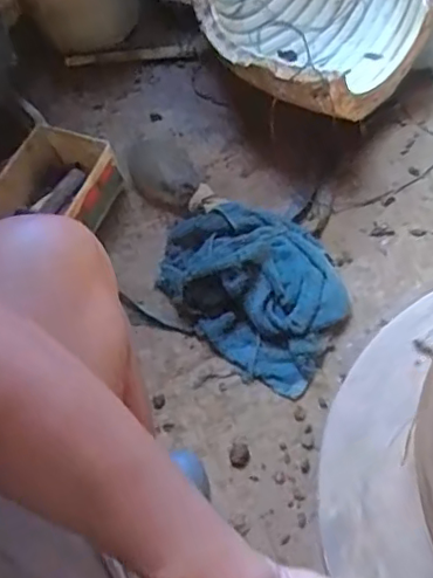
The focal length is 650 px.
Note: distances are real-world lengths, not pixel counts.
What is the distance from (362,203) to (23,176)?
1.604 ft

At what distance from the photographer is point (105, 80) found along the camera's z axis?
1.090 m

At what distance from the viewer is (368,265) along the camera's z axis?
893 millimetres

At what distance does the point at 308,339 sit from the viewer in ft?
2.740

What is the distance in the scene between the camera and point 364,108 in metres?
0.957

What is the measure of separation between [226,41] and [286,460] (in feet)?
1.838

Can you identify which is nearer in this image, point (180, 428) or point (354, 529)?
point (354, 529)

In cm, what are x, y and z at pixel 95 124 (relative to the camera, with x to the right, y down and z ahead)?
(-19.1, -26.3, 106.2)

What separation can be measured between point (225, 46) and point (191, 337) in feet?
1.313

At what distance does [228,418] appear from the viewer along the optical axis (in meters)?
0.828

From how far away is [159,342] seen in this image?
885 millimetres

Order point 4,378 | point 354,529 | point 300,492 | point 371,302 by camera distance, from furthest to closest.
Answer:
point 371,302 → point 300,492 → point 354,529 → point 4,378

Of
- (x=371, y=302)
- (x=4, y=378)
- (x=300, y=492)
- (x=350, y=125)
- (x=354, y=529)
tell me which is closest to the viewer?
(x=4, y=378)

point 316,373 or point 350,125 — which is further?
point 350,125

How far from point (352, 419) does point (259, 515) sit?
28.6cm

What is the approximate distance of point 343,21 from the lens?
1023 millimetres

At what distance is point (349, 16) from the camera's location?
1.016 meters

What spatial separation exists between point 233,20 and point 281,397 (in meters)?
0.580

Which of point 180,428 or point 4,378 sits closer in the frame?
point 4,378

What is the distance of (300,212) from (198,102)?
26.9cm

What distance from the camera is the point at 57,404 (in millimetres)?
369

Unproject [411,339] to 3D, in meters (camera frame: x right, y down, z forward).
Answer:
(0.170, 0.044, 0.555)

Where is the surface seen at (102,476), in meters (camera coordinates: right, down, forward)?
(-0.063, 0.105, 0.373)
